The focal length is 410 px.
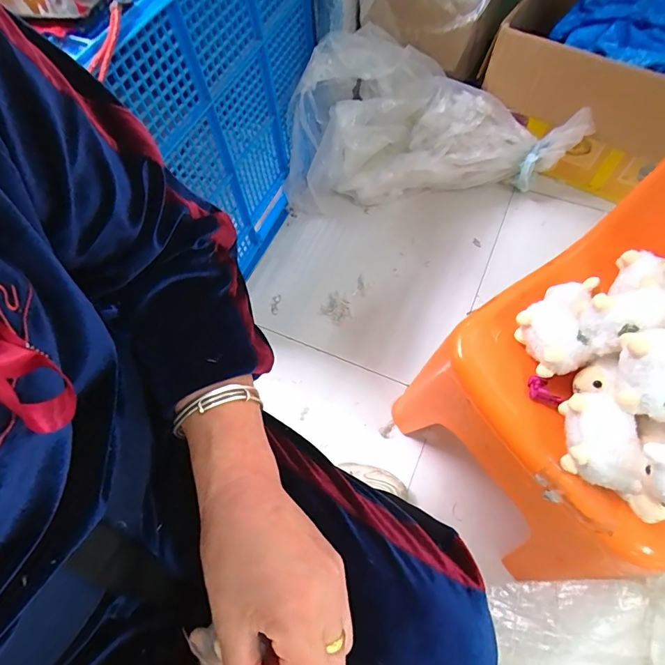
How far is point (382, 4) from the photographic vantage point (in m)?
0.919

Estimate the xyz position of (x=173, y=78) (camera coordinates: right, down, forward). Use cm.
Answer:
(-22.0, -35.2, 57.2)

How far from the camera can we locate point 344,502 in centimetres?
31.5

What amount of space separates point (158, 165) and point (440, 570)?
35.0 centimetres

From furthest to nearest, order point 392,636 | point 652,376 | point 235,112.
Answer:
point 235,112 → point 652,376 → point 392,636

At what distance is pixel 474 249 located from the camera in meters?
0.954

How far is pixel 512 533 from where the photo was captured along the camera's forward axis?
678 mm

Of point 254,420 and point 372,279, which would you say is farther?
point 372,279

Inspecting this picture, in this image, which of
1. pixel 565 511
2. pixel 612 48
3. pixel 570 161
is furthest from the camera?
pixel 570 161

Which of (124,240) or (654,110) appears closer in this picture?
(124,240)

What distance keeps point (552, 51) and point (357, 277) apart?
0.602m

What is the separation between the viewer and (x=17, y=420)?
0.673ft

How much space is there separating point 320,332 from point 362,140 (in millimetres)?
426

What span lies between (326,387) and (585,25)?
971 millimetres

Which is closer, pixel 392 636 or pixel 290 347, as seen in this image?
pixel 392 636

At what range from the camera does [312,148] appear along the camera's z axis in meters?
0.915

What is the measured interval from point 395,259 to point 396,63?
0.420 metres

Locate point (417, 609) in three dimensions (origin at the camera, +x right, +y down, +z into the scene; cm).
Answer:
(5.4, 17.6, 26.2)

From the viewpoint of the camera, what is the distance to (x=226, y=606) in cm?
23.4

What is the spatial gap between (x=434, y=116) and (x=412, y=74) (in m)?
0.102

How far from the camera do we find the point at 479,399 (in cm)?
49.2

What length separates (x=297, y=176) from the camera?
959mm

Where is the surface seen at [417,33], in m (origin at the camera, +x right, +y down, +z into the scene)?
(0.191, -0.674, 0.928)
